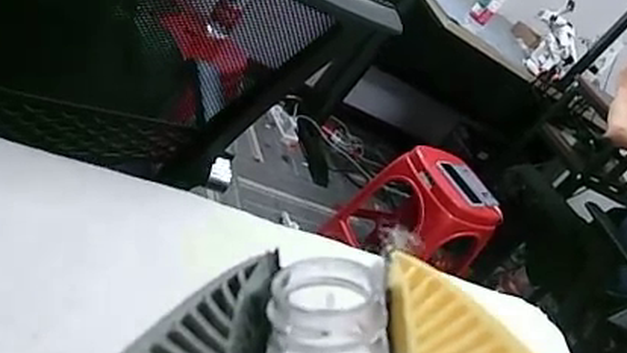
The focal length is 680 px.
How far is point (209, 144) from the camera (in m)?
0.785
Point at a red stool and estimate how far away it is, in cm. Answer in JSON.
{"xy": [452, 208], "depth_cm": 175.0}
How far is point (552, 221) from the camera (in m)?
1.856
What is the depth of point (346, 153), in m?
2.505
